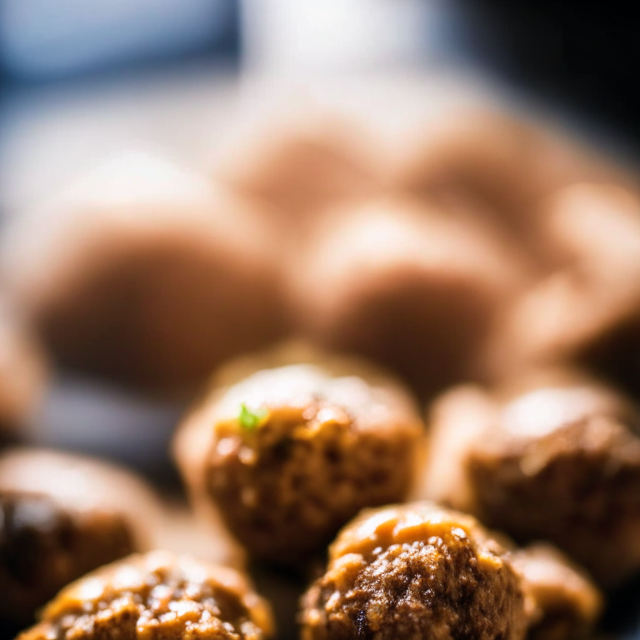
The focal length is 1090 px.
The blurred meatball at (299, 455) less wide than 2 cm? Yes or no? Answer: No
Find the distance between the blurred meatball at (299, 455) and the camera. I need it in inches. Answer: Somewhere near 6.6 in.
